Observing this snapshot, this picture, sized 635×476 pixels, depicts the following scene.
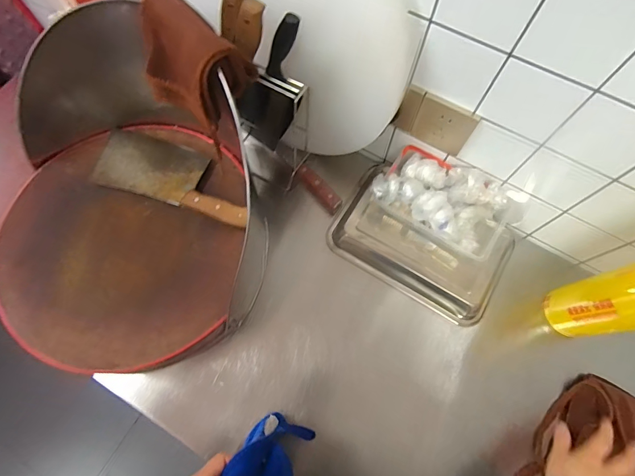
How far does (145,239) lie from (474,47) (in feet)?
1.802

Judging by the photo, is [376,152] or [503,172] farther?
[376,152]

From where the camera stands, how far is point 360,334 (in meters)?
0.639

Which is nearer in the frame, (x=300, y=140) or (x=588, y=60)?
(x=588, y=60)

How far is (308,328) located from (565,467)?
40.4 cm

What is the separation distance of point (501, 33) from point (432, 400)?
52.5 cm

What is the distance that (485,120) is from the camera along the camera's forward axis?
1.668 ft

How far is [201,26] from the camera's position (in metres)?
0.410

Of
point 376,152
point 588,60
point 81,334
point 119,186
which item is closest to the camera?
point 588,60

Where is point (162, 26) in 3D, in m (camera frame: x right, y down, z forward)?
(-0.180, -0.244, 0.418)

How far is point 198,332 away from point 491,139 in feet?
1.739

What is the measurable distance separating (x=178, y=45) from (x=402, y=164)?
390 millimetres

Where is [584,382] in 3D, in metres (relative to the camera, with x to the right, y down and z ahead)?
(0.434, 0.236, 0.581)

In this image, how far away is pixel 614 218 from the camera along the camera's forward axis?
54.5 cm

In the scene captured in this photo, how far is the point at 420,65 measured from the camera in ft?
1.624

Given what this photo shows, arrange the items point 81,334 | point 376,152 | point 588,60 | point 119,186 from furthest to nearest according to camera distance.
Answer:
point 376,152 → point 119,186 → point 81,334 → point 588,60

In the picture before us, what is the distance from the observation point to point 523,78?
431 mm

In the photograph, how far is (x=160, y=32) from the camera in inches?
16.67

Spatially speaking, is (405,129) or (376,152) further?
(376,152)

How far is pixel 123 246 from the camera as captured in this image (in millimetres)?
591

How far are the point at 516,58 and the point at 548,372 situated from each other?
0.569 meters

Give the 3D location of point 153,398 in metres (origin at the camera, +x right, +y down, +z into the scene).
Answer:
(-0.264, 0.259, 0.569)

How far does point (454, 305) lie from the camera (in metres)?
0.634
